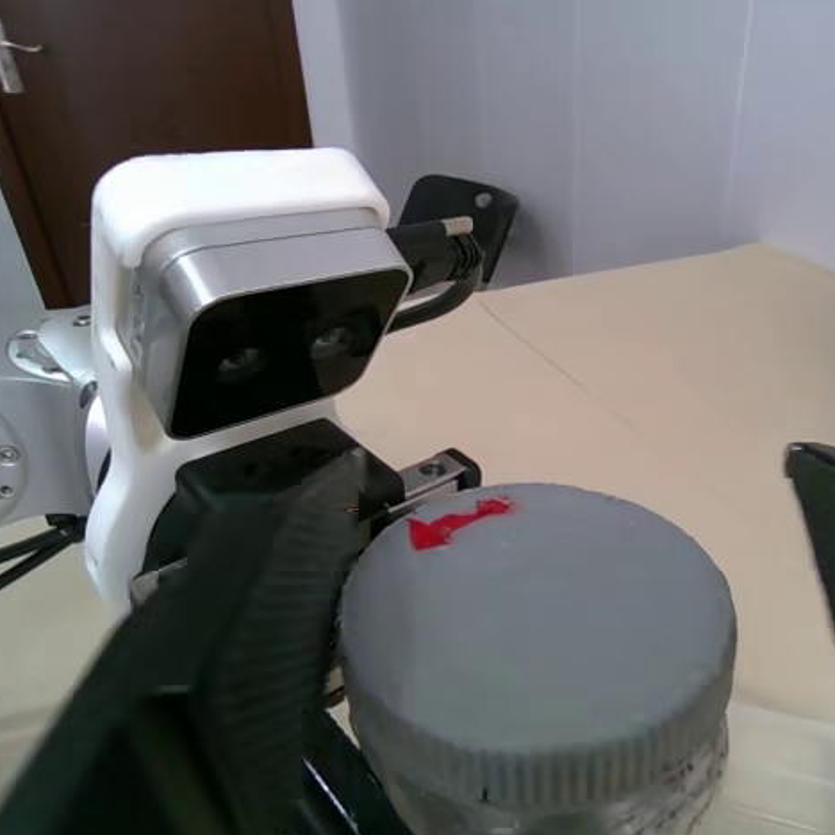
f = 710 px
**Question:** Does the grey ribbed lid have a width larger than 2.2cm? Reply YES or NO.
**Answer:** YES

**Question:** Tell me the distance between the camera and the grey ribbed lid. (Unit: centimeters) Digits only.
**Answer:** 8.0

